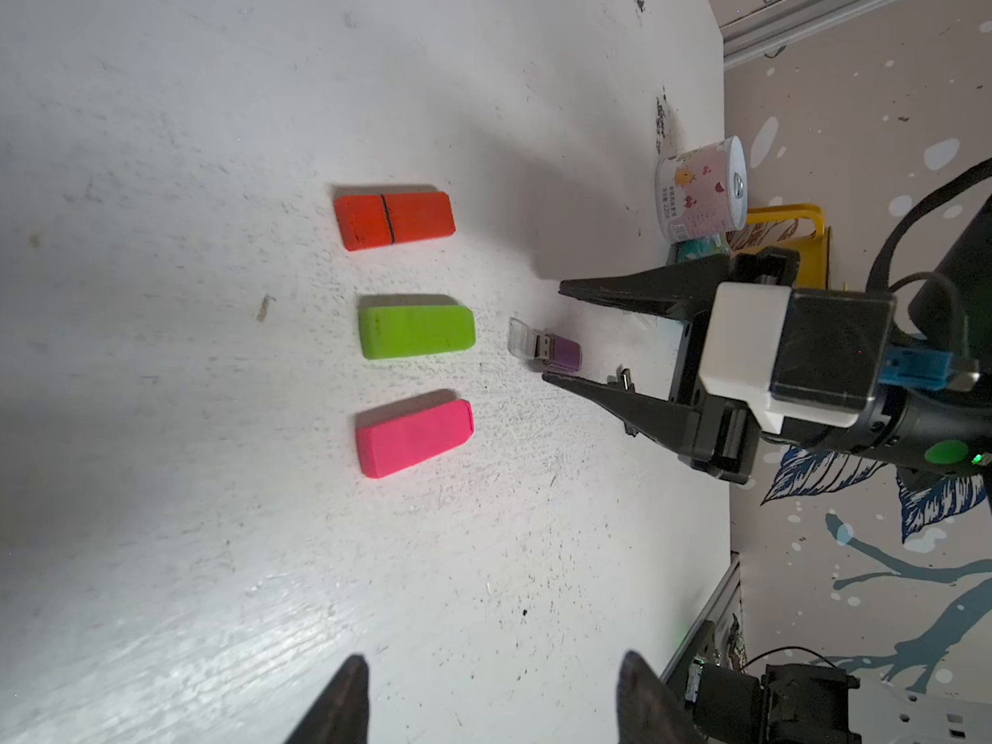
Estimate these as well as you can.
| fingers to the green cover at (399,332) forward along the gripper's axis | 10.7cm. |
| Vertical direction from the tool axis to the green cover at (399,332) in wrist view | Up. |
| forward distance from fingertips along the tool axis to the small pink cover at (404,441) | 9.1cm. |
